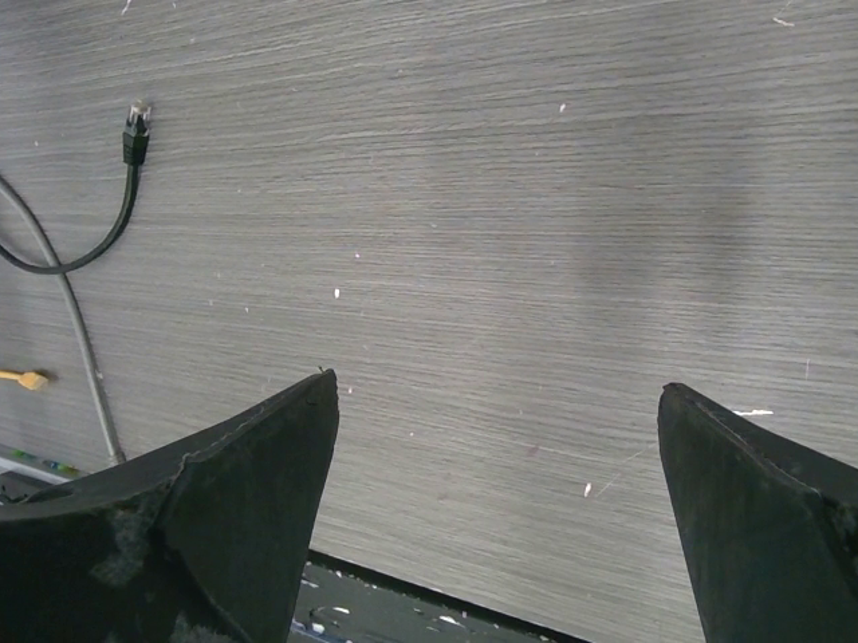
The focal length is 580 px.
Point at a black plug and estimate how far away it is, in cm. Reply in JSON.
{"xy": [134, 139], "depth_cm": 38.7}
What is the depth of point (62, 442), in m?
0.530
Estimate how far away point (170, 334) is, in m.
0.430
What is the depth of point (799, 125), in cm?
23.4
